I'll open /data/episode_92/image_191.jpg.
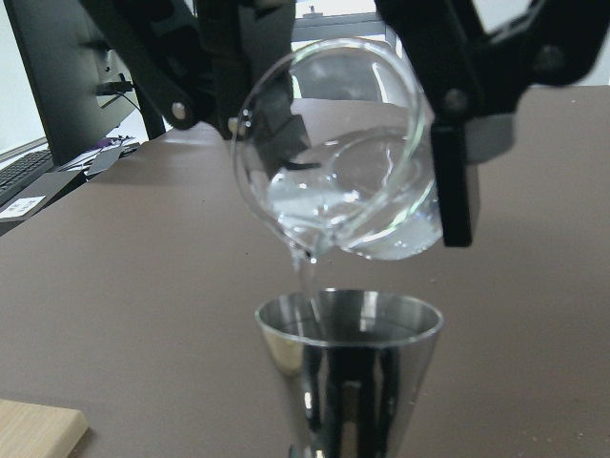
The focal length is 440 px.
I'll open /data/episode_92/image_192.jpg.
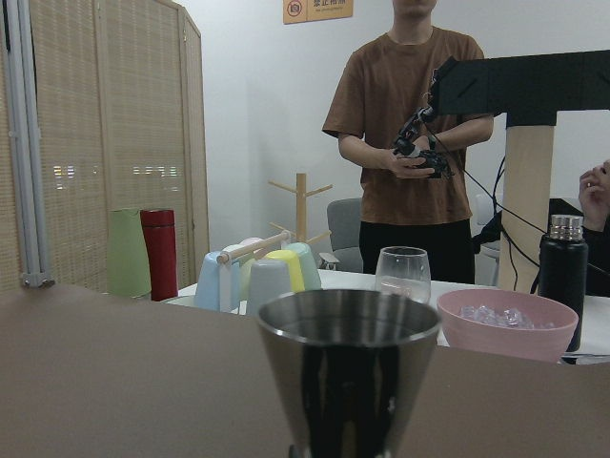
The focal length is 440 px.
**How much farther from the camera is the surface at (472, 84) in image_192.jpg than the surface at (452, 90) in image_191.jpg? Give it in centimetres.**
92.8 centimetres.

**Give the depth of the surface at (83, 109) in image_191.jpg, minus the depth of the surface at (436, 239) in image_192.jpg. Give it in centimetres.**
-64.8 centimetres.

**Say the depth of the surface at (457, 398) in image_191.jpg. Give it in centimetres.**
29.6 centimetres.

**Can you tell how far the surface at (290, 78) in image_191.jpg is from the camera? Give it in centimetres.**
10.9 centimetres.

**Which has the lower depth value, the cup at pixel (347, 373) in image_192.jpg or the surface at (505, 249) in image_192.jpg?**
The cup at pixel (347, 373) in image_192.jpg.

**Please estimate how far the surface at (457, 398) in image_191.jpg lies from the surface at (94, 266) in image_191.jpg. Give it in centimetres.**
39.3 centimetres.

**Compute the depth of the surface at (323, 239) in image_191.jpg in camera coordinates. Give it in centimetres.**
11.7 centimetres.

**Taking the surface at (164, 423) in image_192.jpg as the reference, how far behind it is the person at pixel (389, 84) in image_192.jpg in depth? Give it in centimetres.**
105.1 centimetres.

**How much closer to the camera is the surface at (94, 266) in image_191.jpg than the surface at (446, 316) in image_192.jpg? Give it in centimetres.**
17.0 centimetres.

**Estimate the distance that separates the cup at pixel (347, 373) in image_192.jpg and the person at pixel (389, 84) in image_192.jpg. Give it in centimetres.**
139.0 centimetres.

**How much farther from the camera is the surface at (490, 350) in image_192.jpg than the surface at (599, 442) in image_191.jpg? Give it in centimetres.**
35.0 centimetres.

